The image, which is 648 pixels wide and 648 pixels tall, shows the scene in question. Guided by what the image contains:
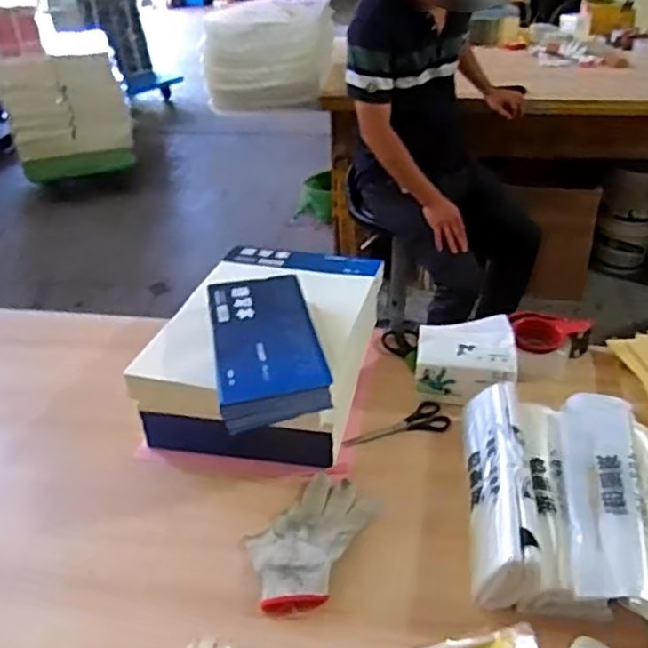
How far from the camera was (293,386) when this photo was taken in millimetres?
746

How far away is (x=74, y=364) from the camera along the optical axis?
1.111 m

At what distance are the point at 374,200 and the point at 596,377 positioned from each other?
3.475 feet

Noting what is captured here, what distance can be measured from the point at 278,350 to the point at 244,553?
0.236m

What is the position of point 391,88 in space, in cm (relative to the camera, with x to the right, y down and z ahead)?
(17.4, -60.3, 168.0)

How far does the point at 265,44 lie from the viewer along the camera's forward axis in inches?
82.87

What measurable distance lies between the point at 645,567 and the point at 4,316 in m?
1.023

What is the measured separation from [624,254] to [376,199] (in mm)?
1338

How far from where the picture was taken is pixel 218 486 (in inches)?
32.46

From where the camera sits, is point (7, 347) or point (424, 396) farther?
point (7, 347)

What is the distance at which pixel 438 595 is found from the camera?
68.0 cm

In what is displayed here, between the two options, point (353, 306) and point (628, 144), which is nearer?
point (353, 306)

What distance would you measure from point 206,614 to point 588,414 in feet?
1.723

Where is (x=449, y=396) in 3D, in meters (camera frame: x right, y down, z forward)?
(0.179, 0.103, 0.915)

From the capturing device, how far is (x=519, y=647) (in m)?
0.559

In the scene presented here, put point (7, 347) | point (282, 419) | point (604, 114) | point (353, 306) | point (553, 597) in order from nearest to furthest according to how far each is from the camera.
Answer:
point (553, 597), point (282, 419), point (353, 306), point (7, 347), point (604, 114)

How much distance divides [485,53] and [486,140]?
2.423 feet

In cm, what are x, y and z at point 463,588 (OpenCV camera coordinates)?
(14.9, 28.3, 68.1)

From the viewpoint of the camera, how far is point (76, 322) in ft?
3.769

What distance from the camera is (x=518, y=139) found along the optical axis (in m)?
2.152

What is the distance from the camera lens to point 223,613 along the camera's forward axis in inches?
26.56

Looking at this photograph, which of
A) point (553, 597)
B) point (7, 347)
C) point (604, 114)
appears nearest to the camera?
point (553, 597)

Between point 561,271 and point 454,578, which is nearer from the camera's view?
point 454,578
